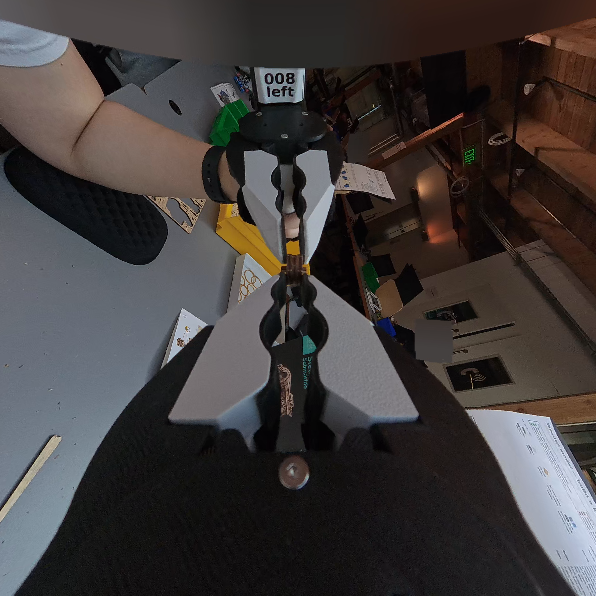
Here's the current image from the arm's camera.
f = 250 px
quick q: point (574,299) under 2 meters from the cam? no
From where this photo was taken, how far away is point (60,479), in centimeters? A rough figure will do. 24 centimeters or so.
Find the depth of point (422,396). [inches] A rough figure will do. Looks like 3 inches.
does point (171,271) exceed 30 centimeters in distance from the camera yes
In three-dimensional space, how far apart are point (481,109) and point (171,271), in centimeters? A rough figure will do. About 602 centimeters apart.
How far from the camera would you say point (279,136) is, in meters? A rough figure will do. 0.20 meters from the camera.
